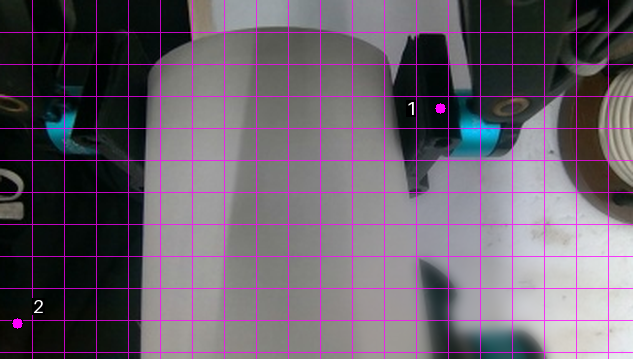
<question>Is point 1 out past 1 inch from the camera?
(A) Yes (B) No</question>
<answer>(A) Yes</answer>
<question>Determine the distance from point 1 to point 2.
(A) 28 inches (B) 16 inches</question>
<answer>(B) 16 inches</answer>
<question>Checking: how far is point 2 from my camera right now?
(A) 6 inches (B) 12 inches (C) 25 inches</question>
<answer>(B) 12 inches</answer>
